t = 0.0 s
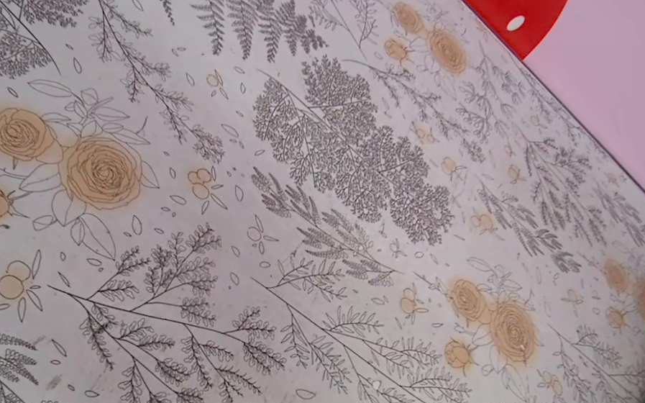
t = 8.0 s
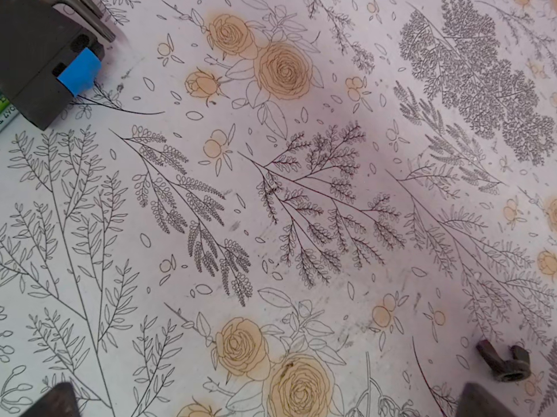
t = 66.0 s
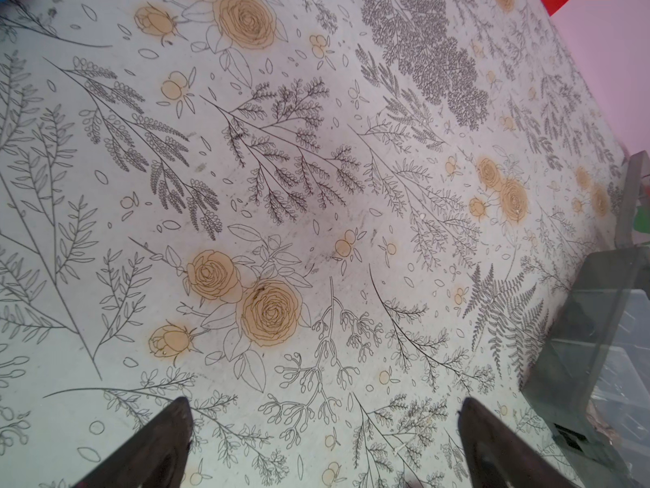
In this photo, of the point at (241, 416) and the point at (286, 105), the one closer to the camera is the point at (241, 416).
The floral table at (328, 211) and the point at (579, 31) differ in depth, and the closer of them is the floral table at (328, 211).
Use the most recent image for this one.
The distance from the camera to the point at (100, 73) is 15.4 centimeters.
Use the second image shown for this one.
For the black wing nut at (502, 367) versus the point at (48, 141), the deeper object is the black wing nut at (502, 367).
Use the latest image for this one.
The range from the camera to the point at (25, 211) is 13.4 centimeters.
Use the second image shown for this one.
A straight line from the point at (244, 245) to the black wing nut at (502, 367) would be 17.5 centimeters long.
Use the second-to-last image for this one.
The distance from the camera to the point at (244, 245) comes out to 22.3 centimeters.
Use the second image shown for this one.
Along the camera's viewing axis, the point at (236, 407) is 20.7 centimeters out.
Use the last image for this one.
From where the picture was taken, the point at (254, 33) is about 19.2 centimeters away.
